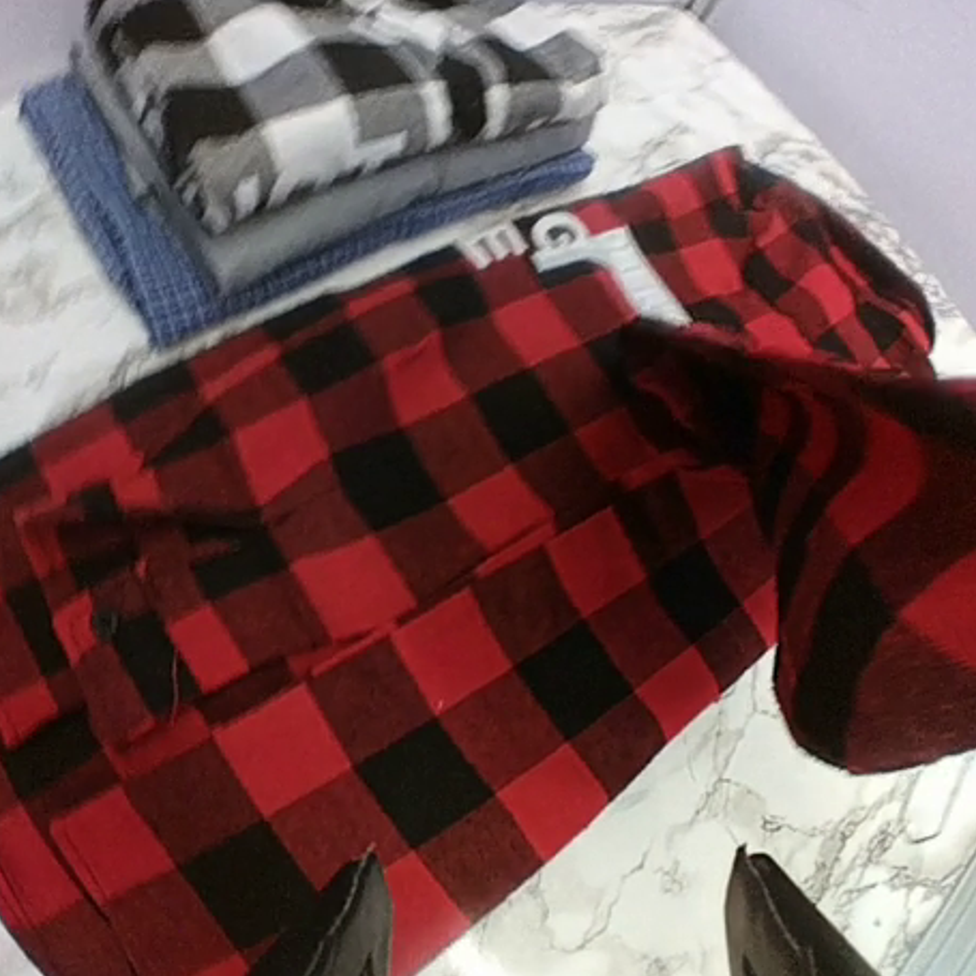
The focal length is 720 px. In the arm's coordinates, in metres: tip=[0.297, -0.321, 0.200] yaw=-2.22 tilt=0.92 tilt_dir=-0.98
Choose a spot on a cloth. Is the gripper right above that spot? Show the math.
Cloth: at (363, 580)
Spot straight below the gripper: (377, 847)
Offset right in the image: about -0.010 m
Offset up in the image: about 0.103 m
Image right, in the arm's axes = (cos(yaw), sin(yaw)) = (cos(-2.22), sin(-2.22)) = (-0.605, -0.797)
Image up, in the arm's axes = (-sin(yaw), cos(yaw)) = (0.797, -0.605)
Move = offset right * image right + offset up * image up = -0.010 * (-0.605, -0.797) + 0.103 * (0.797, -0.605) = (0.088, -0.054) m
New position = tip + move = (0.297, -0.321) + (0.088, -0.054) = (0.385, -0.375) m
Distance to move = sqrt(0.088^2 + (-0.054)^2) = 0.103 m
Lined up (within 0.02 m)? 0.103 >= 0.02, so no
